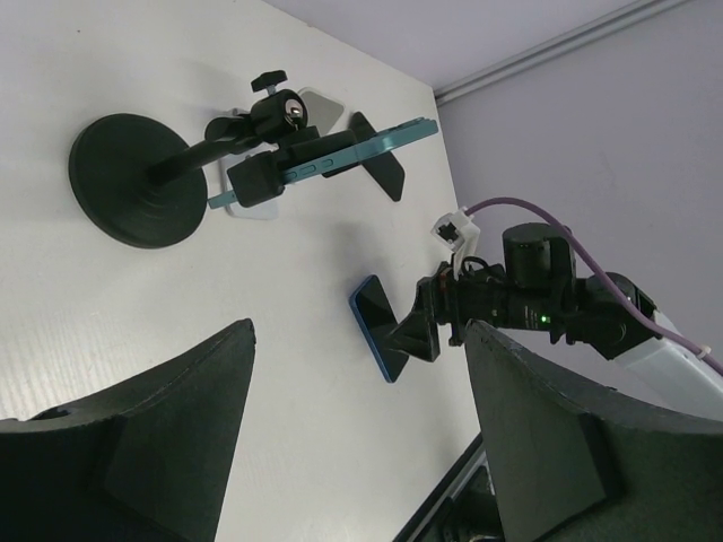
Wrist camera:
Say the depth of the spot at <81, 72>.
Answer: 34.4 centimetres
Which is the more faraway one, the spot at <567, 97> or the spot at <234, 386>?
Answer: The spot at <567, 97>
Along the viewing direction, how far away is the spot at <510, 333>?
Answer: 97.2 centimetres
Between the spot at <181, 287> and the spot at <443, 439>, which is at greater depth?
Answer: The spot at <443, 439>
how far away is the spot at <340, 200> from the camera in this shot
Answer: 59.8 centimetres
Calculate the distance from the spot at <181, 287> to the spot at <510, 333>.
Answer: 76.6 centimetres
